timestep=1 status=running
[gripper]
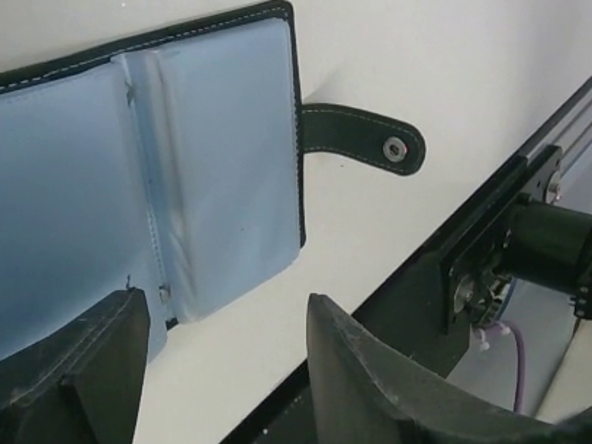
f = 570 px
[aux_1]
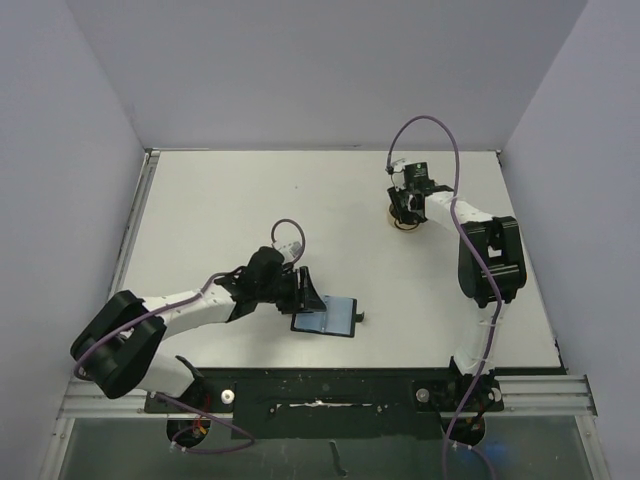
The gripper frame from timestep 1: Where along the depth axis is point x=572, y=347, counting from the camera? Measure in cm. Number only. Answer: 83.1
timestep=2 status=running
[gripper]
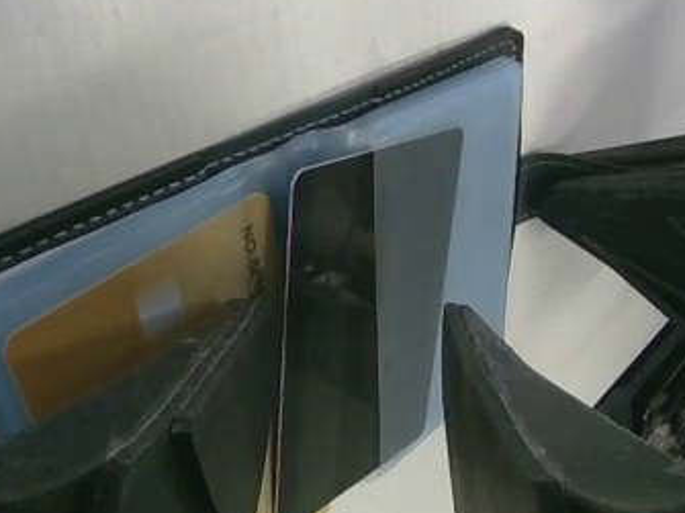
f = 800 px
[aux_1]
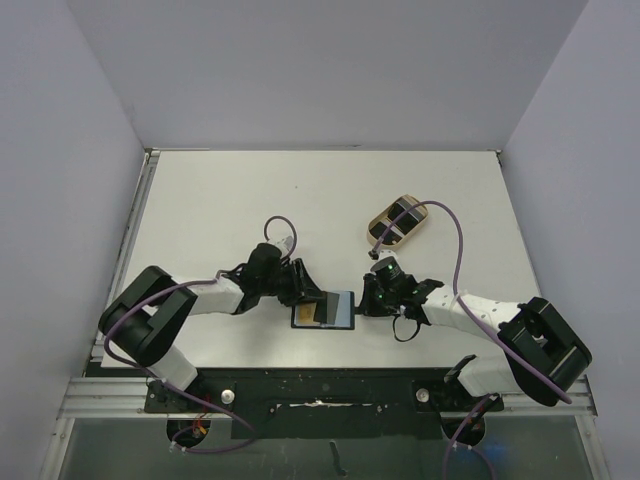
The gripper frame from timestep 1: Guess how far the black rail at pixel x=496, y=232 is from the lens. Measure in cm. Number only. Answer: 43.3
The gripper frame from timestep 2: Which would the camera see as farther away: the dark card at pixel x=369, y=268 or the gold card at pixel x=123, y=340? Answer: dark card
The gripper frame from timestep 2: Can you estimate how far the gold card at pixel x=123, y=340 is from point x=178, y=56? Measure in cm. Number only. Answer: 4.8
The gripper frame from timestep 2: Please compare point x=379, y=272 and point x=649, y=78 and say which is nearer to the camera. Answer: point x=379, y=272
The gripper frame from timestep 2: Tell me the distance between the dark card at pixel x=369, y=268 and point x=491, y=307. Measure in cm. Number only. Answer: 6.4
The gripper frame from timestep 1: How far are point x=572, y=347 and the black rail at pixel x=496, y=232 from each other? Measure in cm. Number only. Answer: 49.6
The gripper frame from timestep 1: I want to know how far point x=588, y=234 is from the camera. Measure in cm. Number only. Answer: 41.3
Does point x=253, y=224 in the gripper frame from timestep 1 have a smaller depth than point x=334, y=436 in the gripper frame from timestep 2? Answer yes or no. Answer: no
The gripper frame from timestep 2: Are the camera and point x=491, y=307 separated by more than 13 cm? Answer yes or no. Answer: yes
